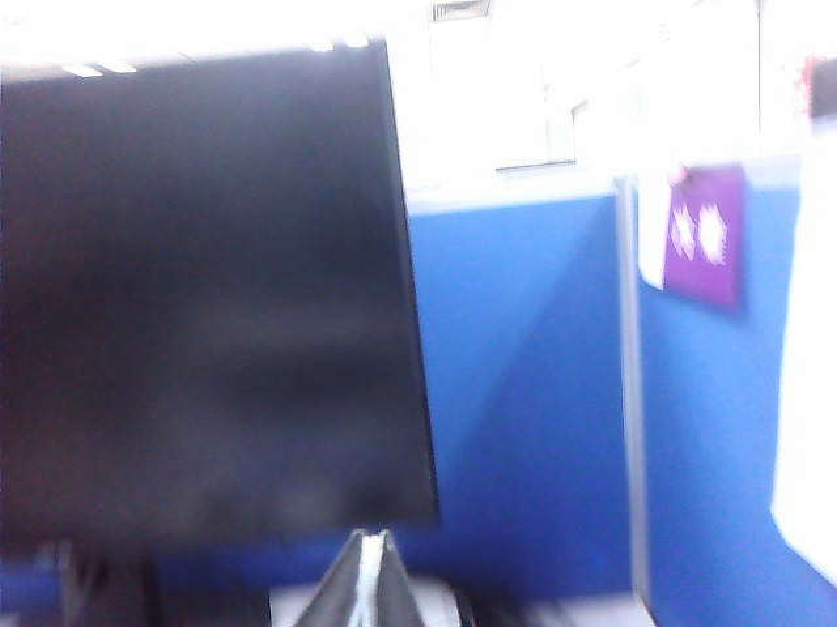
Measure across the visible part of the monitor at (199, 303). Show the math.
Physical span ~ 36.3 cm
Opposite edges: (178, 63), (221, 539)
Span in pixels = sqrt((221 - 178)**2 + (539 - 63)**2) = 478 px
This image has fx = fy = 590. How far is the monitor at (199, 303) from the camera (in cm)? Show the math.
Distance = focal length * physical span / span in pixels = 590 * 36.3 / 478 = 44.8 cm
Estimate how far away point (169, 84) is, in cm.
41.8
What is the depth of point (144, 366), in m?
0.459
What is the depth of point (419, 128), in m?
2.900
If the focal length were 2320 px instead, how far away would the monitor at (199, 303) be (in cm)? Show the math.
Distance = focal length * physical span / span in pixels = 2320 * 36.3 / 478 = 176.2 cm
